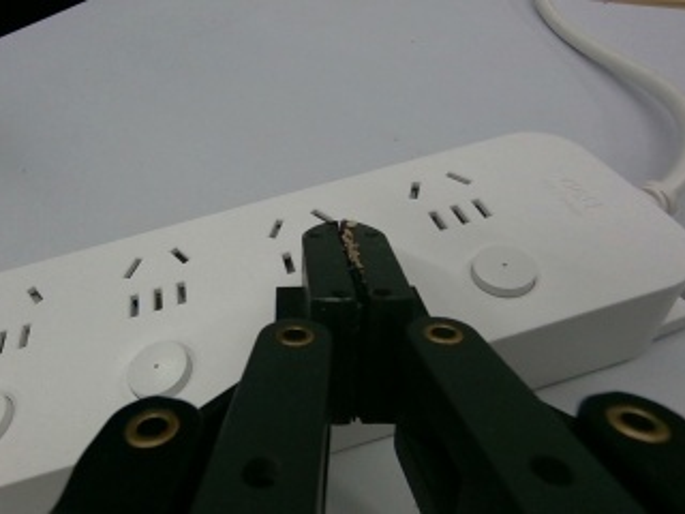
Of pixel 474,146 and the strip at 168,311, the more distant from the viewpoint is pixel 474,146.
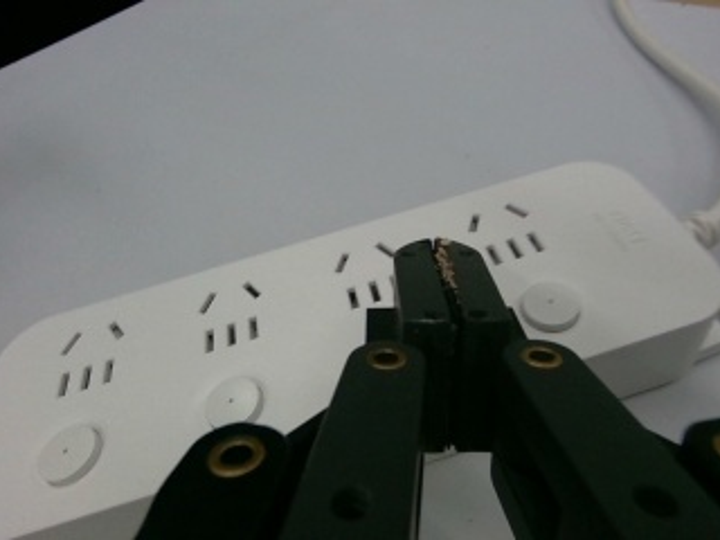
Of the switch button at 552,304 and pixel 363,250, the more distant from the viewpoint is pixel 363,250.
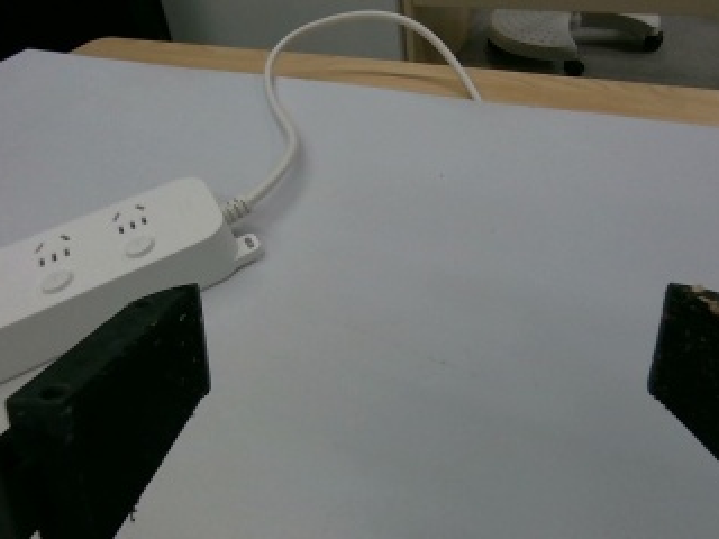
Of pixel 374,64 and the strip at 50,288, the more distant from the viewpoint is pixel 374,64.
